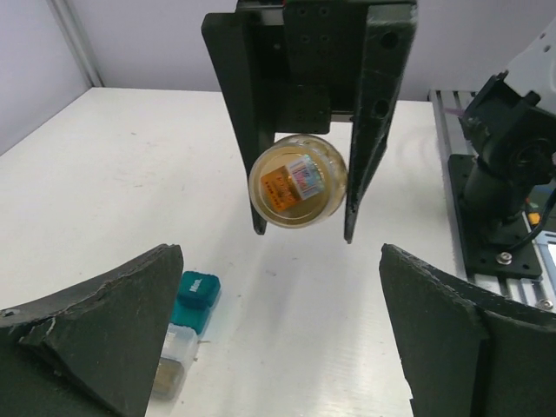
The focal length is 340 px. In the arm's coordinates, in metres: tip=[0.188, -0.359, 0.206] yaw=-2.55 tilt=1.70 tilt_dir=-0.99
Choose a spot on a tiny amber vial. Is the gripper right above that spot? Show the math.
Tiny amber vial: pixel (298, 180)
Going straight down, the gripper lands at: (298, 401)
Gap right in the picture ≈ 0.010 m
Gap up in the picture ≈ 0.026 m
Picture right, in the arm's axes = (cos(yaw), sin(yaw)) = (cos(-2.55), sin(-2.55)) = (-0.830, -0.558)
Picture up, in the arm's axes = (-sin(yaw), cos(yaw)) = (0.558, -0.830)
Move = gap right × picture right + gap up × picture up = 0.010 × (-0.830, -0.558) + 0.026 × (0.558, -0.830) = (0.006, -0.027) m
Goal = tip + move = (0.188, -0.359) + (0.006, -0.027) = (0.194, -0.386) m
Distance to move = √(0.006² + (-0.027)²) = 0.028 m
Lined up (within 0.02 m)? 0.028 ≥ 0.02, so no
